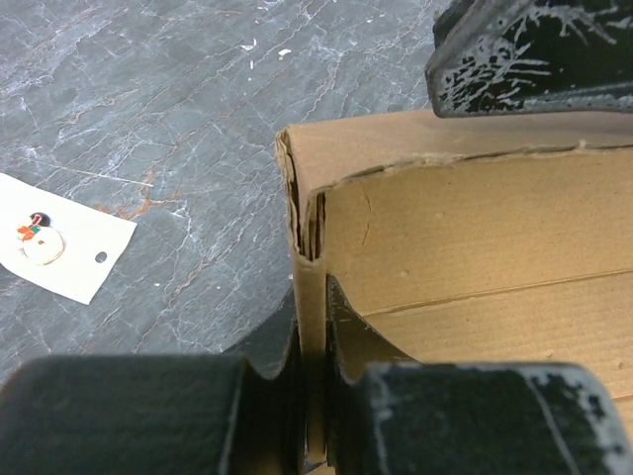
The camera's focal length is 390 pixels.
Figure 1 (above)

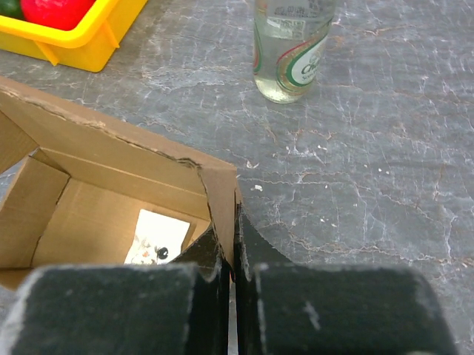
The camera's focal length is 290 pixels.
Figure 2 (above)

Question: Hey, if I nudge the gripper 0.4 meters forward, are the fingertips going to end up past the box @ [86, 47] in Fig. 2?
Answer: Yes

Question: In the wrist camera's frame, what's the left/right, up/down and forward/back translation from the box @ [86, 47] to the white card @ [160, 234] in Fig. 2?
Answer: 0.092 meters right, 0.184 meters down and 0.055 meters back

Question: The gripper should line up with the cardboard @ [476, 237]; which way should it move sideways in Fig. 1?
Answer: Right

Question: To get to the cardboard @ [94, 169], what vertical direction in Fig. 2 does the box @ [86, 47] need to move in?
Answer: Down

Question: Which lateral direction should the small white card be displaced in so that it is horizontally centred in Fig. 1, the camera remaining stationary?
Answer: Right

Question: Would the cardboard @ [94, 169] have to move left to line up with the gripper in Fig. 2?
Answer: No

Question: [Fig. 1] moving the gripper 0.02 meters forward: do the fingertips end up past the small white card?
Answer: No

